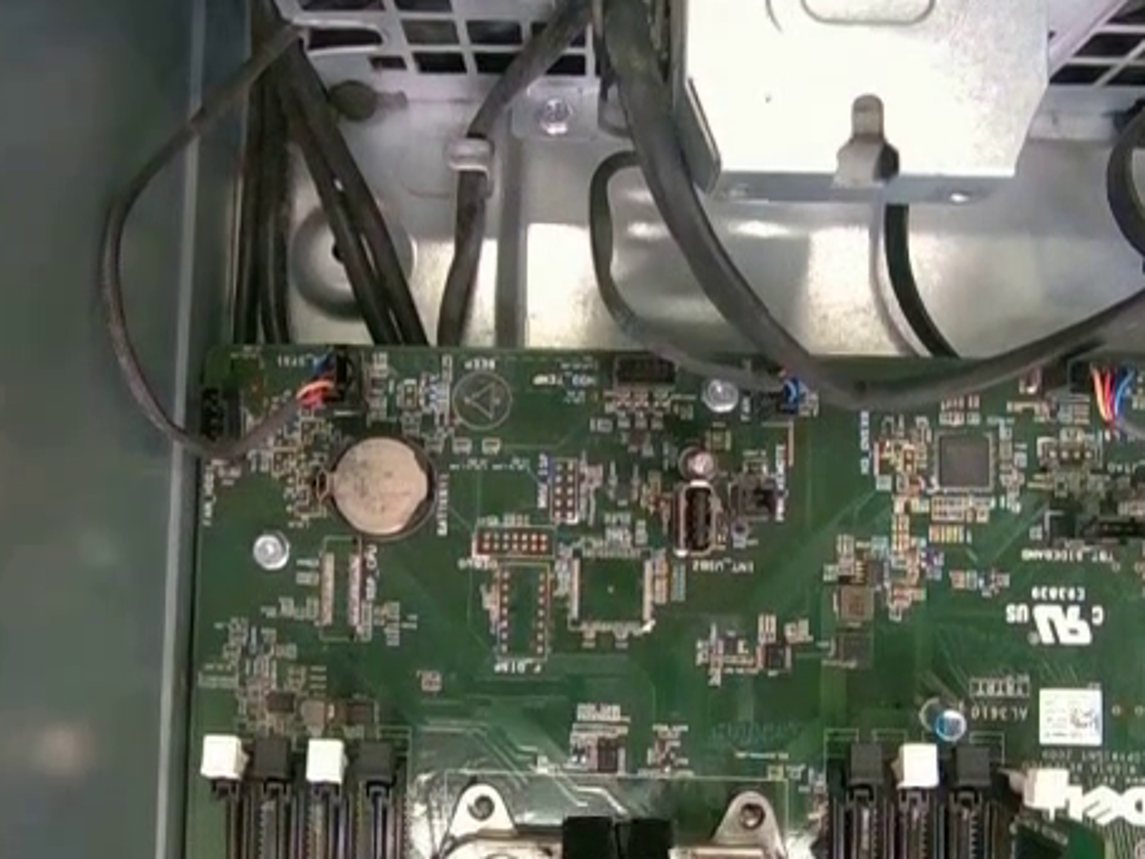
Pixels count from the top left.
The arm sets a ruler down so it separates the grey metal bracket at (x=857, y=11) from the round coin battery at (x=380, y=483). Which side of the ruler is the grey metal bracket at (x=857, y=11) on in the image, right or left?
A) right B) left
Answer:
A)
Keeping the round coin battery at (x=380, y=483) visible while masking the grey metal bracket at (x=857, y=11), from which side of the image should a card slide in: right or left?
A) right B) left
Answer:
A)
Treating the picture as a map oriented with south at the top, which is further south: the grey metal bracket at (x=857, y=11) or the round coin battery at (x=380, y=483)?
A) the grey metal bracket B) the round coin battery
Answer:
A)
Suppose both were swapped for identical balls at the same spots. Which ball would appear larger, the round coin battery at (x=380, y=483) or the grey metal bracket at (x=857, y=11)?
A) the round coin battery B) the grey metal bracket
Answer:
B)
